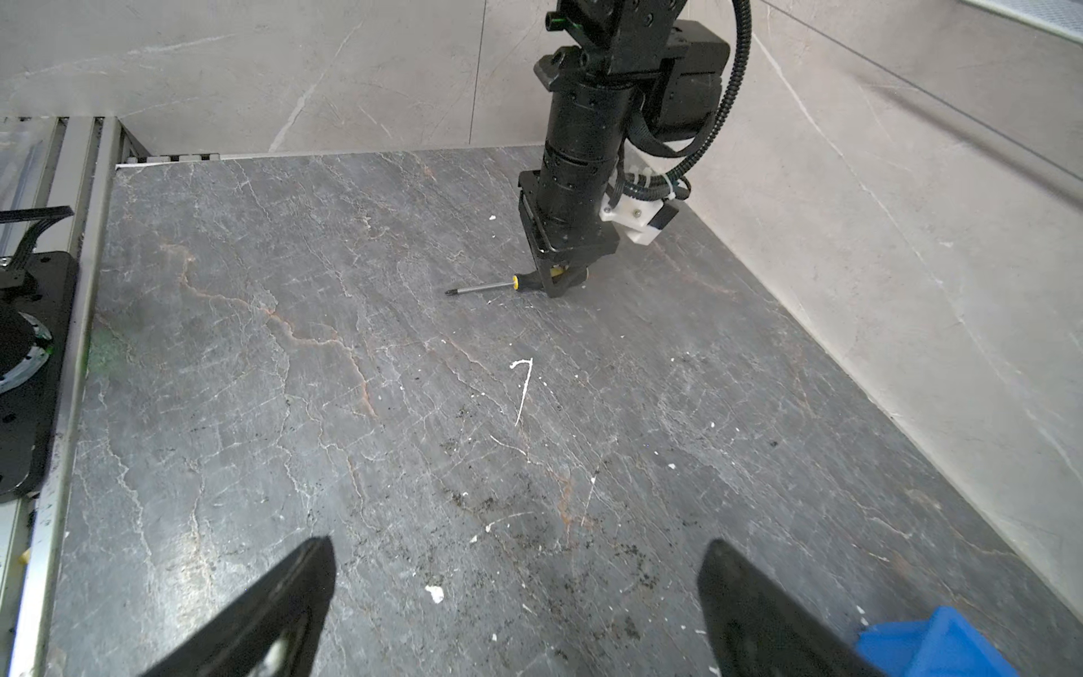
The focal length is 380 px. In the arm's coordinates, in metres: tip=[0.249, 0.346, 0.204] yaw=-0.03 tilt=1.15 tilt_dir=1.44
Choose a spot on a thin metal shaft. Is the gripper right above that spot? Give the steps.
Thin metal shaft: at (498, 285)
Going straight down, the gripper lands at: (449, 616)
Error right in the picture ≈ 0.021 m
Error up in the picture ≈ 0.271 m
Picture right, in the arm's axes = (cos(yaw), sin(yaw)) = (cos(-0.03), sin(-0.03)) = (1.000, -0.030)
Picture up, in the arm's axes = (-sin(yaw), cos(yaw)) = (0.030, 1.000)
Move = error right × picture right + error up × picture up = 0.021 × (1.000, -0.030) + 0.271 × (0.030, 1.000) = (0.029, 0.270) m
Target = tip + move = (0.249, 0.346) + (0.029, 0.270) = (0.278, 0.616) m
Length of the move = √(0.029² + 0.270²) = 0.272 m
Lined up (within 0.02 m)? 0.272 ≥ 0.02, so no
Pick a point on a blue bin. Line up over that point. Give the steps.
Blue bin: at (934, 647)
Going straight down, the gripper lands at: (449, 616)
Error right in the picture ≈ 0.292 m
Error up in the picture ≈ -0.016 m
Picture right, in the arm's axes = (cos(yaw), sin(yaw)) = (cos(-0.03), sin(-0.03)) = (1.000, -0.030)
Picture up, in the arm's axes = (-sin(yaw), cos(yaw)) = (0.030, 1.000)
Move = error right × picture right + error up × picture up = 0.292 × (1.000, -0.030) + (-0.016) × (0.030, 1.000) = (0.292, -0.025) m
Target = tip + move = (0.249, 0.346) + (0.292, -0.025) = (0.541, 0.321) m
Length of the move = √(0.292² + (-0.025)²) = 0.293 m
Already lined up (within 0.02 m)? 0.293 ≥ 0.02, so no
